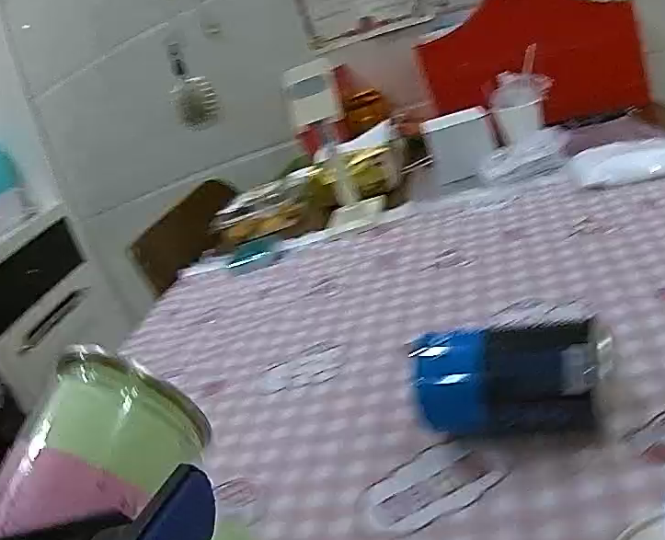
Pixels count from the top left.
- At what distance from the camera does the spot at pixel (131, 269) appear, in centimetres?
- ~158.6 cm
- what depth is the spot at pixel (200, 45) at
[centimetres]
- ~125.4 cm
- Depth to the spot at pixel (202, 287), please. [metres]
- ~0.791 m
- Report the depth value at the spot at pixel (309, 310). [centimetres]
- ~59.8 cm
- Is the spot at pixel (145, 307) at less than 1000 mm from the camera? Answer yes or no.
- No
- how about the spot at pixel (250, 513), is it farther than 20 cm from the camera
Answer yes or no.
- Yes
